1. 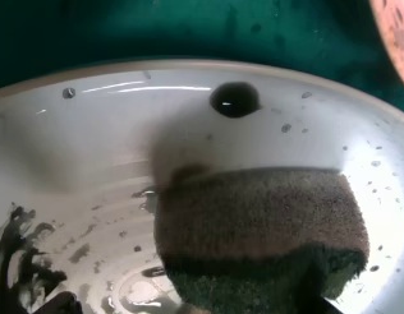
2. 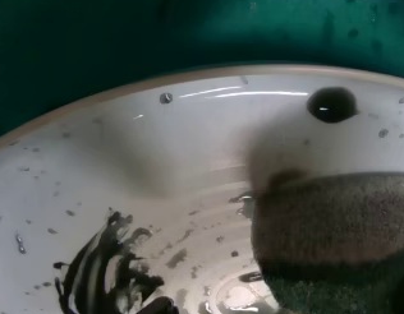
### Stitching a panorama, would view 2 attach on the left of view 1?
yes

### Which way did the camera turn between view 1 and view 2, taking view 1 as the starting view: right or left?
left

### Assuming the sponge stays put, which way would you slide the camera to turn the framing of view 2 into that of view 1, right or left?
right

